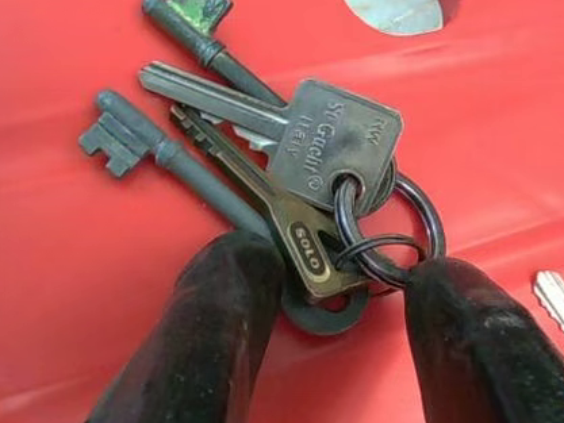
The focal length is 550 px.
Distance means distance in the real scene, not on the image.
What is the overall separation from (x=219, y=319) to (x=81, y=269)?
4.6cm

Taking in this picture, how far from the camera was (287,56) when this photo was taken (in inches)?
4.74

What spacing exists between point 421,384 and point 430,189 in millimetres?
47

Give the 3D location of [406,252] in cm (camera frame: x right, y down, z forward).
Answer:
(2.7, 0.9, 11.7)

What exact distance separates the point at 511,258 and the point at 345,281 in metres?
0.042

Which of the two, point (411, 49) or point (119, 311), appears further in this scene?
point (411, 49)

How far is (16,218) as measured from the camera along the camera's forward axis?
0.102m

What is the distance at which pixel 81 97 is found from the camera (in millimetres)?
111

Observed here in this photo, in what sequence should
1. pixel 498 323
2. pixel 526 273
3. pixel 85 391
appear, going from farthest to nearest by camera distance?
pixel 526 273, pixel 85 391, pixel 498 323

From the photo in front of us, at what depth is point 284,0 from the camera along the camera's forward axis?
0.124 meters

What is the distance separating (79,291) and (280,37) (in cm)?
6.8

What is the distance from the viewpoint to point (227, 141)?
114 millimetres

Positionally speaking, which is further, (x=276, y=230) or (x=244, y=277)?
(x=276, y=230)

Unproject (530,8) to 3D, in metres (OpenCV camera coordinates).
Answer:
(0.063, -0.051, 0.139)

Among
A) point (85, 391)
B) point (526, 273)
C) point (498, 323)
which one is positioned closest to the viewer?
point (498, 323)

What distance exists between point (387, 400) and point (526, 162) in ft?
0.215

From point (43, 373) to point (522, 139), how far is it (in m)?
0.115

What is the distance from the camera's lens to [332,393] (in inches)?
4.05

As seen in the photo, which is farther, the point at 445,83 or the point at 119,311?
the point at 445,83

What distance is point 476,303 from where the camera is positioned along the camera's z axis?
7.3 centimetres

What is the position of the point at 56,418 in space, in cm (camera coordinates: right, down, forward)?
(-4.0, 3.7, 9.4)

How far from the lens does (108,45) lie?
11.4 centimetres

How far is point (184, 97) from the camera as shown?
108mm
